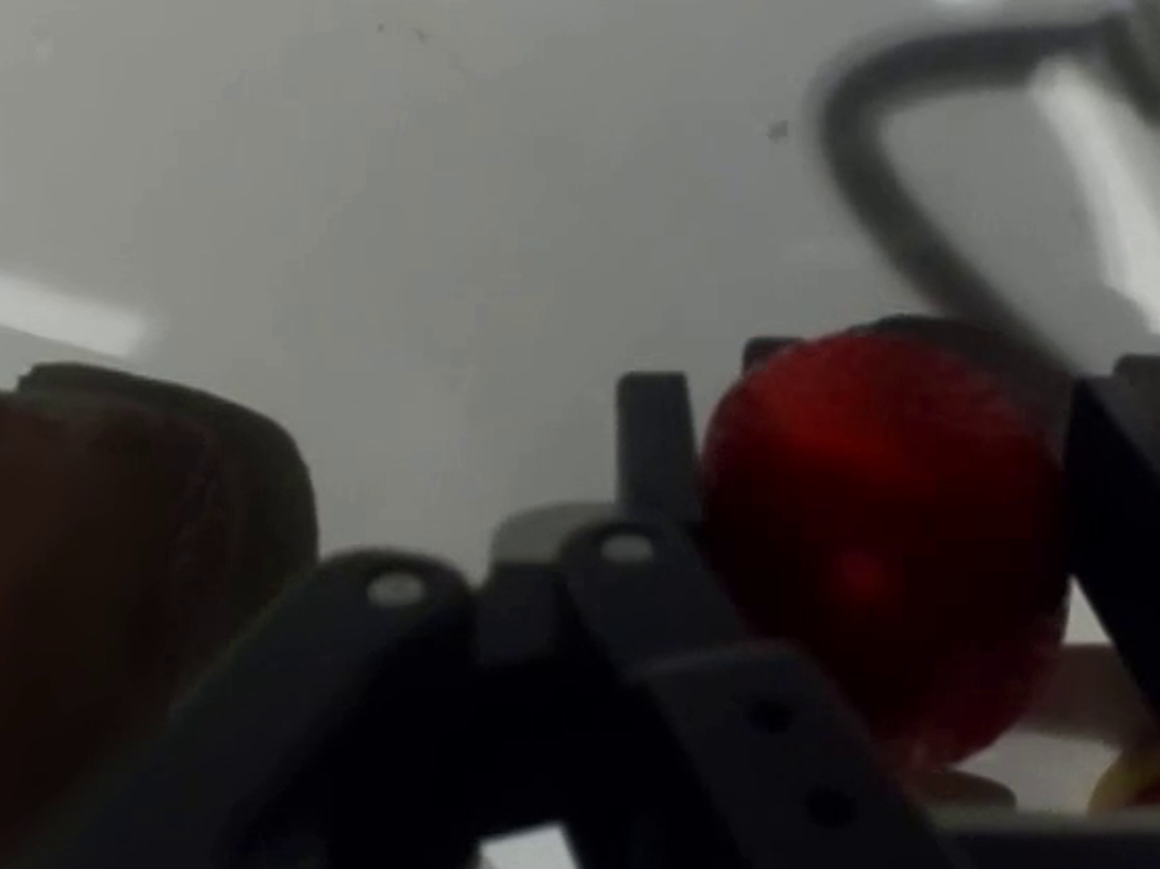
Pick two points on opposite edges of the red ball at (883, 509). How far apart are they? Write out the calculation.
True span: about 4.2 cm
Opposite edges: (746, 376), (1048, 669)
Span in pixels = sqrt((1048 - 746)^2 + (669 - 376)^2) = 421 px
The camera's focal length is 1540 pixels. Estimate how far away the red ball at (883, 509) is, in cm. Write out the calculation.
Distance = focal length * true span / span in pixels = 1540 * 4.2 / 421 = 15.4 cm
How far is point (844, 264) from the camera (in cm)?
18.5
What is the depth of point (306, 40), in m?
0.19
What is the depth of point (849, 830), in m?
0.09
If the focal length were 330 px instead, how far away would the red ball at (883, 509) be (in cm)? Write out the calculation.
Distance = focal length * true span / span in pixels = 330 * 4.2 / 421 = 3.3 cm
